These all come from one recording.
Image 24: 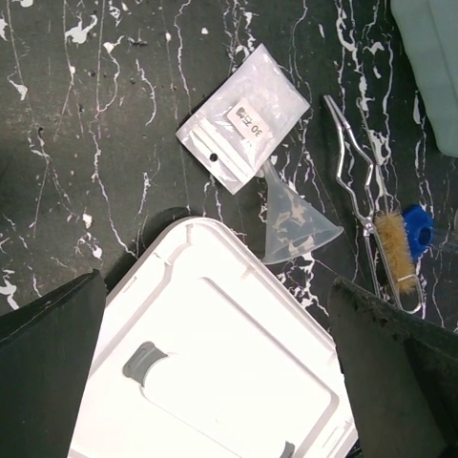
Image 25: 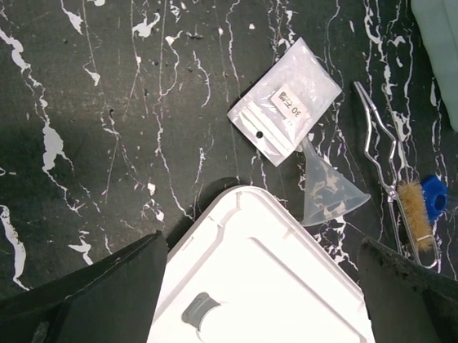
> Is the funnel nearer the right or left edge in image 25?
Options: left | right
right
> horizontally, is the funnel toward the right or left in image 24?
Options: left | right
right
